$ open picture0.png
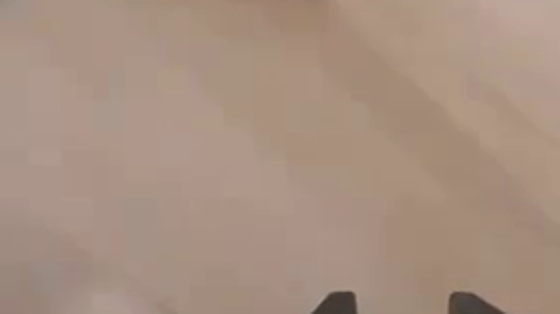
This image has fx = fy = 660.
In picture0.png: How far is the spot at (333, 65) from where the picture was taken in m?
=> 0.178
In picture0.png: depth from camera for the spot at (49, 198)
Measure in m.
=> 0.164
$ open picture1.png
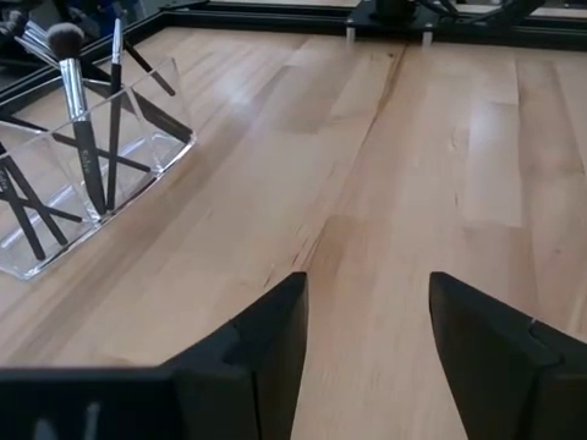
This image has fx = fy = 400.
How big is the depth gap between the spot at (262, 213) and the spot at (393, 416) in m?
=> 0.118
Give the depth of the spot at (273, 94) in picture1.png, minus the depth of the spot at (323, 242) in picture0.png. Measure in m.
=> 0.284
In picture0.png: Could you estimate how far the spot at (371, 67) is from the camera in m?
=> 0.178
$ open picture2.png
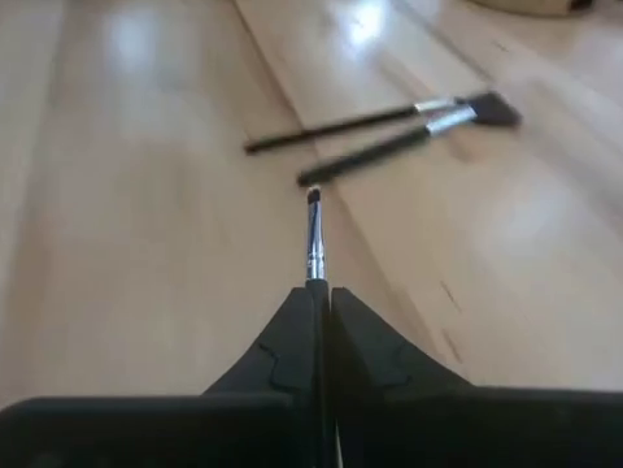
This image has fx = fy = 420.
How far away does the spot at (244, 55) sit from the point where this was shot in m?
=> 0.286
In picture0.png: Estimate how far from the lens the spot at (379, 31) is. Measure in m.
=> 0.182
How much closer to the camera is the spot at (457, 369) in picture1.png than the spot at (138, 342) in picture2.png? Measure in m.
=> 0.051
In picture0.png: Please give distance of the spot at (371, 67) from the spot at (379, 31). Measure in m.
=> 0.012
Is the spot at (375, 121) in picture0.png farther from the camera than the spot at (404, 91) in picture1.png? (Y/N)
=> N
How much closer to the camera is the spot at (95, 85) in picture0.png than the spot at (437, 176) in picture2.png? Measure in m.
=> 0.037
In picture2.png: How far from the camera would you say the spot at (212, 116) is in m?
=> 0.231
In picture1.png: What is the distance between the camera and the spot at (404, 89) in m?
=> 0.425
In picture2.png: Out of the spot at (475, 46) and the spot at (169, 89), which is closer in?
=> spot at (169, 89)
